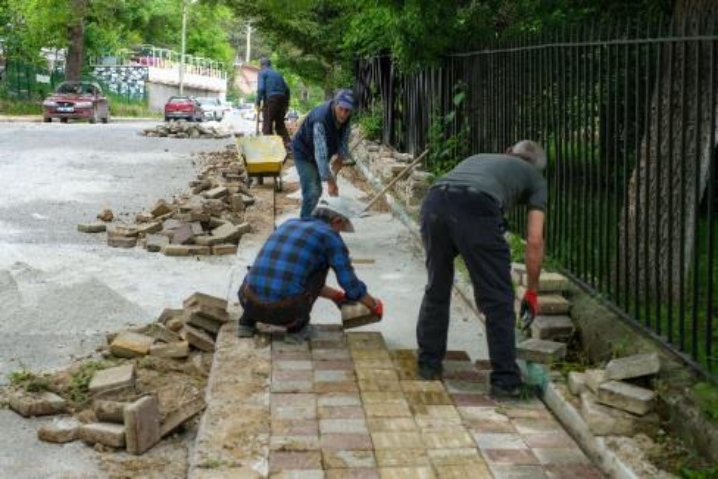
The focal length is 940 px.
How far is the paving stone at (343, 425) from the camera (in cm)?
481.2
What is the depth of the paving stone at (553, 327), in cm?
611.3
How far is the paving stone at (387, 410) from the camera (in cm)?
507.0
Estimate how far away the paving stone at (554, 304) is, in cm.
625.8
